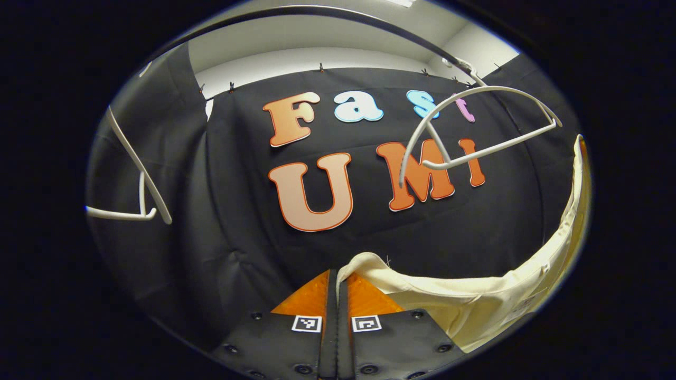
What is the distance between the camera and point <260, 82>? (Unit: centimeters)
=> ~72.5 centimeters
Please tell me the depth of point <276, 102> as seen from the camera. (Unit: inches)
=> ~27.2 inches
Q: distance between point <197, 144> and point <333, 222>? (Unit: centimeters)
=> ~79.5 centimeters
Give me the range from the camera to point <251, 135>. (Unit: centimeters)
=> ~66.2 centimeters
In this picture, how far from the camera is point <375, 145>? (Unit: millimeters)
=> ~654 millimeters
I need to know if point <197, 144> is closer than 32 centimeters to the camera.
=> No
